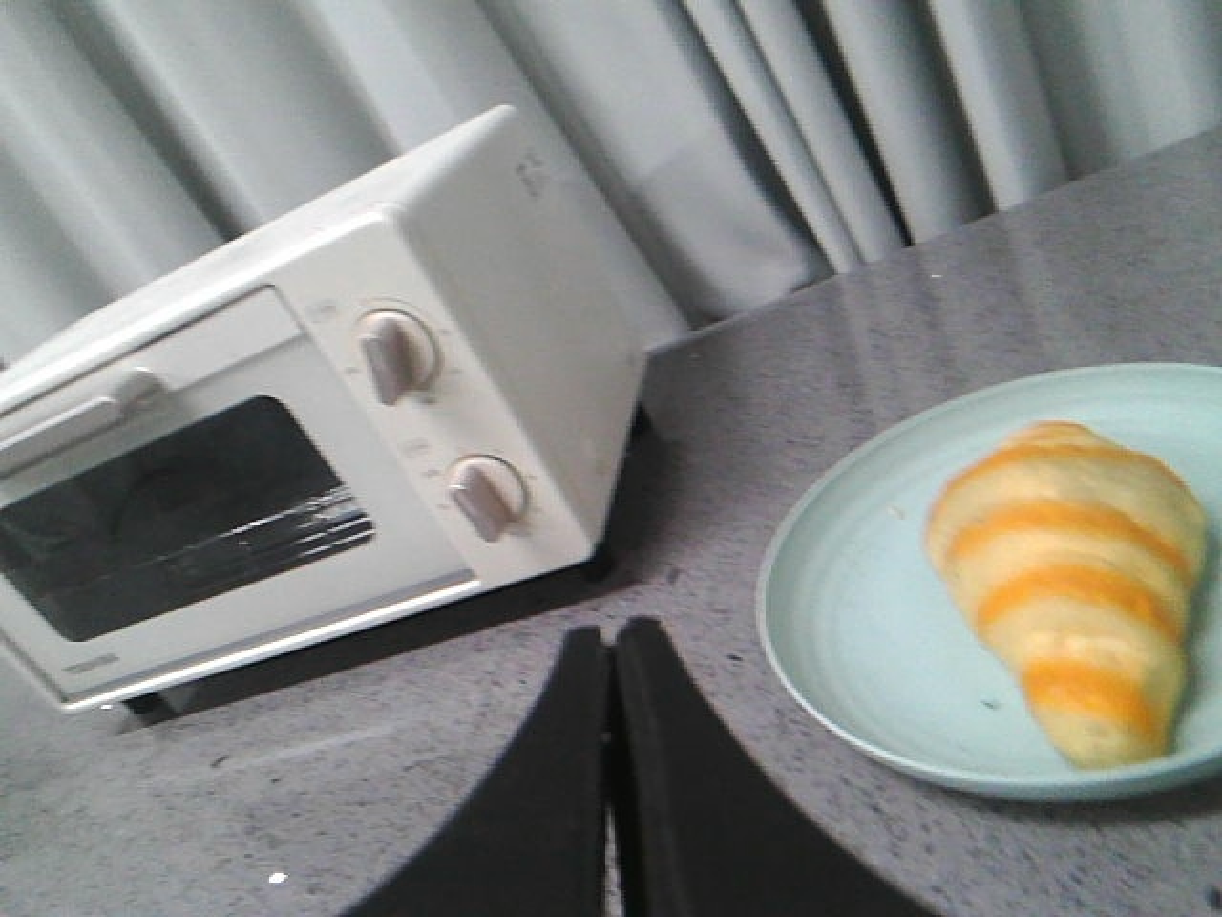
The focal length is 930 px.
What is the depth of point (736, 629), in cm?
38.8
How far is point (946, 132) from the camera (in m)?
0.62
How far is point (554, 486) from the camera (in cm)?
41.6
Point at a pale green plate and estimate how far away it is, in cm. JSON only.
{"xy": [858, 631], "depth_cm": 34.6}
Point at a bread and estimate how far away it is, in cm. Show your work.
Pixel: (1070, 572)
Opposite edges: (998, 441), (1182, 704)
Span in the image = √((1182 − 998)² + (704 − 441)²) = 321 px
Actual span ≈ 9.7 cm
Distance from the camera = focal length × actual span ÷ span in the image = 930 × 9.7 ÷ 321 = 28.1 cm
